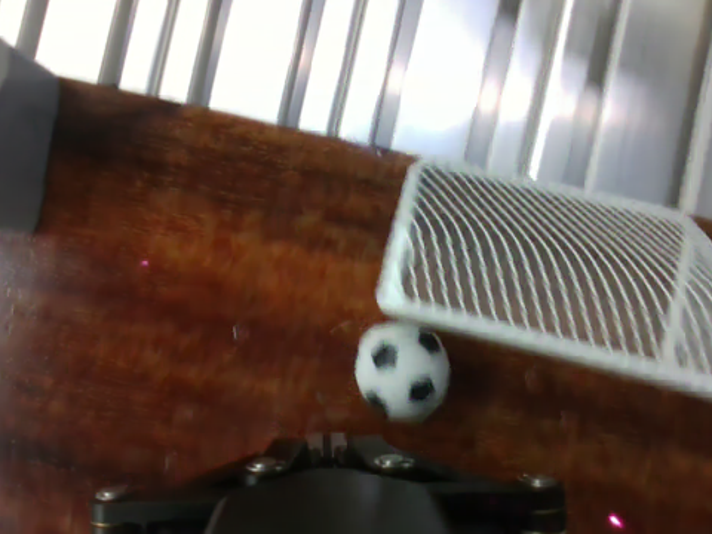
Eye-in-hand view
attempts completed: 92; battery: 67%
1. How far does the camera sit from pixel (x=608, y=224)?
Estimated at 0.265 metres.
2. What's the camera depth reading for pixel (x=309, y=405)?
Around 0.275 metres.
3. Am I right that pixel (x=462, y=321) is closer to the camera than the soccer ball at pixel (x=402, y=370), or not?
Yes
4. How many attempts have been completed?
92 attempts have been completed.
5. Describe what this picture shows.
A dark gripper points toward a small patterned ball beside a white netted frame on a brown wooden surface, with metallic slats along the top.
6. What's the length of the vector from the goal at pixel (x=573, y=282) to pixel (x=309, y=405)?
Approximately 0.117 metres.
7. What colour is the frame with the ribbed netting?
It is white.
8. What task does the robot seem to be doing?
It seems to be moving a small soccer ball near a toy goal.
